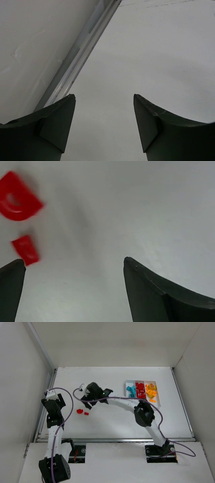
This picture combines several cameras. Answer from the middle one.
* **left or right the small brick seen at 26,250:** left
